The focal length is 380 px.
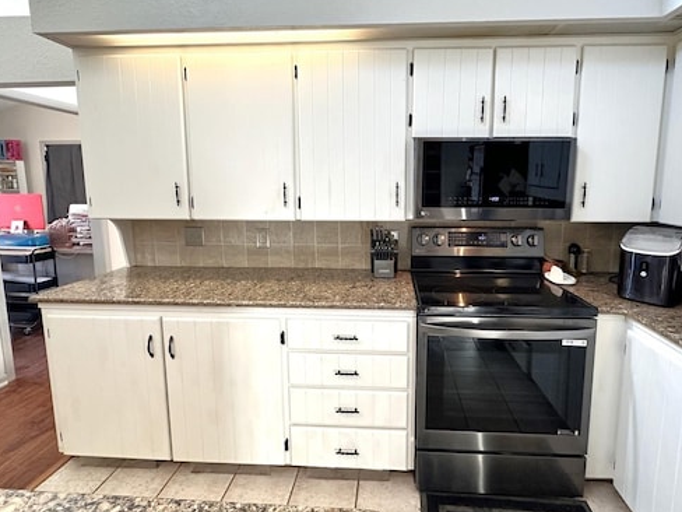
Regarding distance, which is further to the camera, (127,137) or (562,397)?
(127,137)

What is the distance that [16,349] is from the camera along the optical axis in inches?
143

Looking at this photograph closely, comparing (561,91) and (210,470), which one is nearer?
(561,91)

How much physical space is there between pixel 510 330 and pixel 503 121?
3.38ft

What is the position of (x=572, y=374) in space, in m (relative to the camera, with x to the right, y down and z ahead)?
(1.05, 0.53, 1.67)

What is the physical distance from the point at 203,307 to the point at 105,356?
57 centimetres

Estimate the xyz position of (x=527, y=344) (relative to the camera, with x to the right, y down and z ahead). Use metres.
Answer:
(0.84, 0.39, 1.66)

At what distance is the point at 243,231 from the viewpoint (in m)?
2.43

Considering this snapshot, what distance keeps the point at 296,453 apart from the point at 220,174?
148 cm

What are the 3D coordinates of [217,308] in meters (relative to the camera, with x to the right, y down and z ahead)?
(-0.58, 0.24, 1.87)

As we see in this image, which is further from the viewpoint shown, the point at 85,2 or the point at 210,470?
the point at 210,470

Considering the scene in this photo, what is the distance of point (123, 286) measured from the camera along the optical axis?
6.92 ft

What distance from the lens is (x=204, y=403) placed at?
196 centimetres

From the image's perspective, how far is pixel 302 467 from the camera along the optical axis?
2.08 meters

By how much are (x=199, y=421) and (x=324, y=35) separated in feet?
6.54

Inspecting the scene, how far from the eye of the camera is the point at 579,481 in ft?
5.72

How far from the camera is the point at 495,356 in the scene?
168 centimetres

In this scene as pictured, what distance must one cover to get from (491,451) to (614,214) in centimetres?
132

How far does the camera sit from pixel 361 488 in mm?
1928

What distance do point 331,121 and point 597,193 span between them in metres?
1.42

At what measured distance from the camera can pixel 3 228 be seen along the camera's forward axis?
4.87 meters
